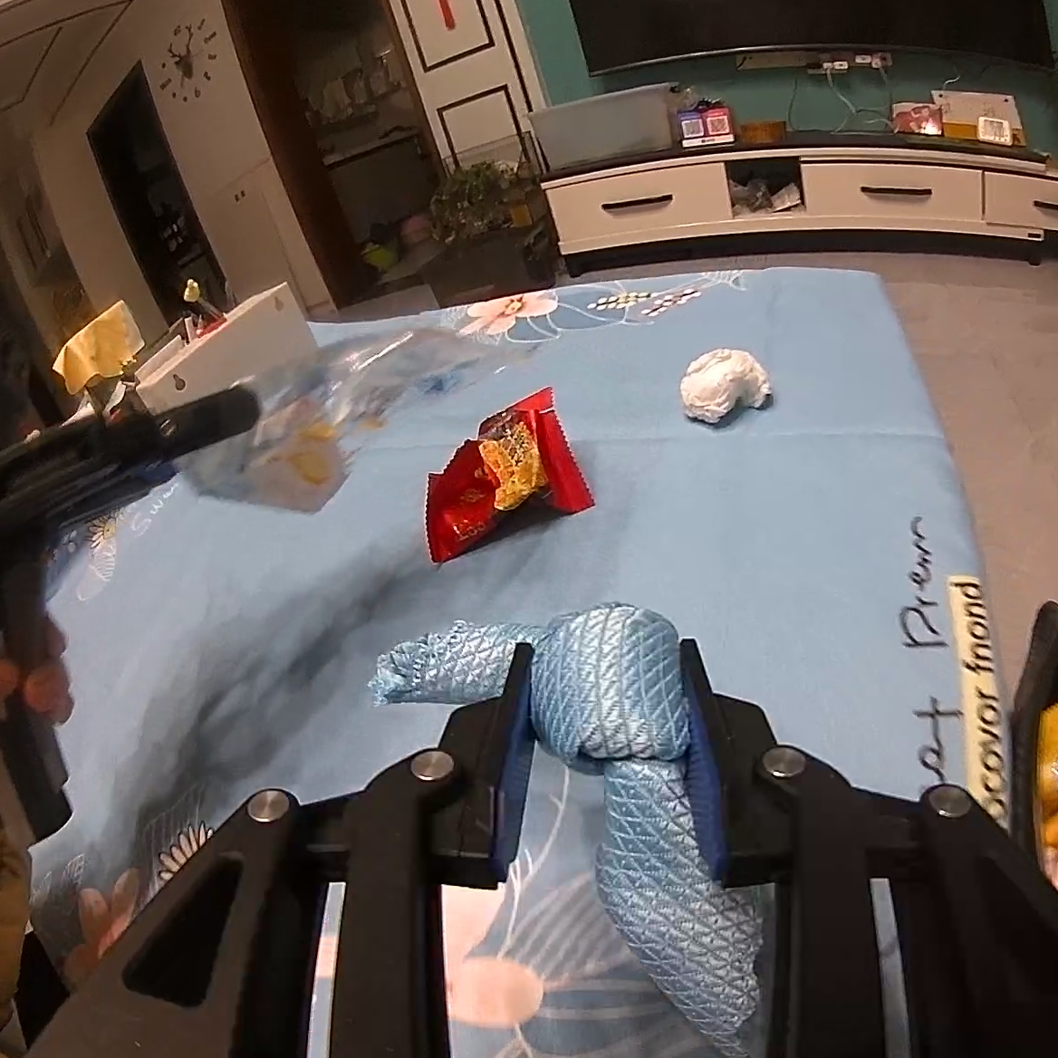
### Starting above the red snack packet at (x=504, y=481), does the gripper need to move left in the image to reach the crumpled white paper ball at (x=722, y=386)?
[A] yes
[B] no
[B]

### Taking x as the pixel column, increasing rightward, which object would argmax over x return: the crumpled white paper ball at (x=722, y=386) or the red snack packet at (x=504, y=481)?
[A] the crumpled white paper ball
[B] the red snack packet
[A]

